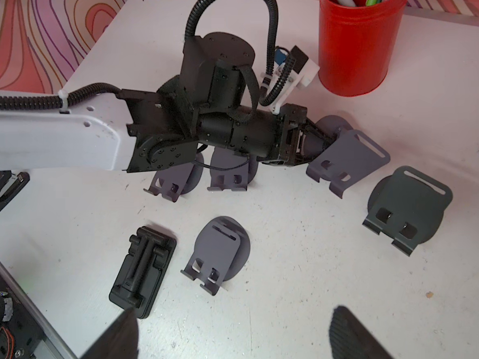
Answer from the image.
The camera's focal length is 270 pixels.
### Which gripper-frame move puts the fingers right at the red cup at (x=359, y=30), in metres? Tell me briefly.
I'd say 0.147 m to the right, 0.079 m up and 0.307 m forward.

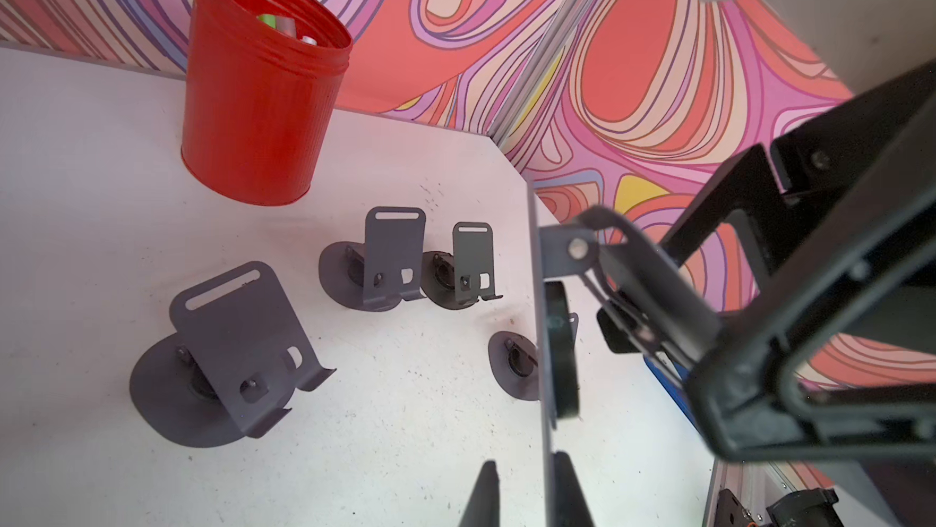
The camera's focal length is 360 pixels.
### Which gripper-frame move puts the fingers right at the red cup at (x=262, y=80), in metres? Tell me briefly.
I'd say 0.188 m to the left, 0.093 m up and 0.243 m forward.

